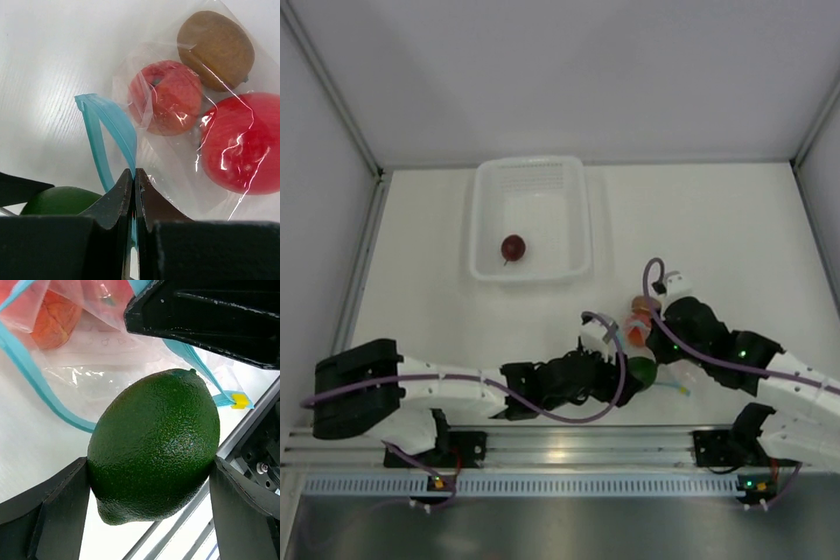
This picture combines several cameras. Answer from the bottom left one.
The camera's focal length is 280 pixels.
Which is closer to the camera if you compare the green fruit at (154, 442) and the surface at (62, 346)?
The green fruit at (154, 442).
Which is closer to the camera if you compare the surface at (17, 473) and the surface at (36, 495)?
The surface at (36, 495).
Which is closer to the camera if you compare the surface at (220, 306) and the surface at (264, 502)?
The surface at (264, 502).
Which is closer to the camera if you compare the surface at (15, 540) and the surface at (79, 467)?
The surface at (15, 540).
